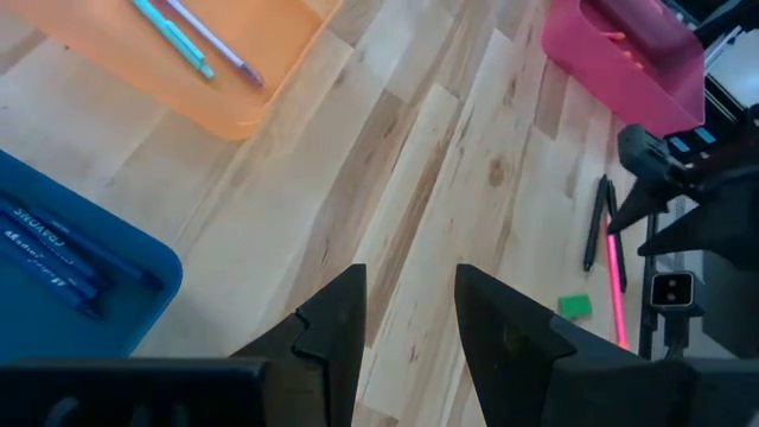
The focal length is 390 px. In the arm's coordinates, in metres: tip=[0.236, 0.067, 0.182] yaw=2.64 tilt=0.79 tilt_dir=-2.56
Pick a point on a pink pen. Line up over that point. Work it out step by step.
Pink pen: at (206, 31)
Where the gripper would land: (280, 323)
Gap right in the picture ≈ -0.082 m
Gap up in the picture ≈ 0.224 m
Picture right, in the arm's axes = (cos(yaw), sin(yaw)) = (cos(2.64), sin(2.64)) = (-0.877, 0.481)
Picture up, in the arm's axes = (-sin(yaw), cos(yaw)) = (-0.481, -0.877)
Move = gap right · picture right + gap up · picture up = -0.082 · (-0.877, 0.481) + 0.224 · (-0.481, -0.877) = (-0.036, -0.236) m
New position = tip + move = (0.236, 0.067) + (-0.036, -0.236) = (0.200, -0.169) m
Length of the move = √((-0.036)² + (-0.236)²) = 0.239 m
Lined up to begin with (within 0.02 m)? 0.239 ≥ 0.02, so no
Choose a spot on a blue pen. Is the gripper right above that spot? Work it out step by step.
Blue pen: at (36, 268)
Where the gripper would land: (280, 323)
Gap right in the picture ≈ -0.147 m
Gap up in the picture ≈ 0.025 m
Picture right, in the arm's axes = (cos(yaw), sin(yaw)) = (cos(2.64), sin(2.64)) = (-0.877, 0.481)
Picture up, in the arm's axes = (-sin(yaw), cos(yaw)) = (-0.481, -0.877)
Move = gap right · picture right + gap up · picture up = -0.147 · (-0.877, 0.481) + 0.025 · (-0.481, -0.877) = (0.117, -0.093) m
New position = tip + move = (0.236, 0.067) + (0.117, -0.093) = (0.353, -0.026) m
Length of the move = √(0.117² + (-0.093)²) = 0.149 m
Lined up (within 0.02 m)? 0.149 ≥ 0.02, so no
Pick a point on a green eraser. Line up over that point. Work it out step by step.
Green eraser: at (575, 307)
Where the gripper would land: (280, 323)
Gap right in the picture ≈ 0.315 m
Gap up in the picture ≈ 0.024 m
Picture right, in the arm's axes = (cos(yaw), sin(yaw)) = (cos(2.64), sin(2.64)) = (-0.877, 0.481)
Picture up, in the arm's axes = (-sin(yaw), cos(yaw)) = (-0.481, -0.877)
Move = gap right · picture right + gap up · picture up = 0.315 · (-0.877, 0.481) + 0.024 · (-0.481, -0.877) = (-0.288, 0.130) m
New position = tip + move = (0.236, 0.067) + (-0.288, 0.130) = (-0.052, 0.197) m
Length of the move = √((-0.288)² + 0.130²) = 0.316 m
Lined up to begin with (within 0.02 m)? 0.316 ≥ 0.02, so no
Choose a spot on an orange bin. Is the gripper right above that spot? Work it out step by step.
Orange bin: at (267, 29)
Where the gripper would land: (280, 323)
Gap right in the picture ≈ -0.035 m
Gap up in the picture ≈ 0.253 m
Picture right, in the arm's axes = (cos(yaw), sin(yaw)) = (cos(2.64), sin(2.64)) = (-0.877, 0.481)
Picture up, in the arm's axes = (-sin(yaw), cos(yaw)) = (-0.481, -0.877)
Move = gap right · picture right + gap up · picture up = -0.035 · (-0.877, 0.481) + 0.253 · (-0.481, -0.877) = (-0.091, -0.239) m
New position = tip + move = (0.236, 0.067) + (-0.091, -0.239) = (0.145, -0.172) m
Length of the move = √((-0.091)² + (-0.239)²) = 0.256 m
Lined up (within 0.02 m)? 0.256 ≥ 0.02, so no
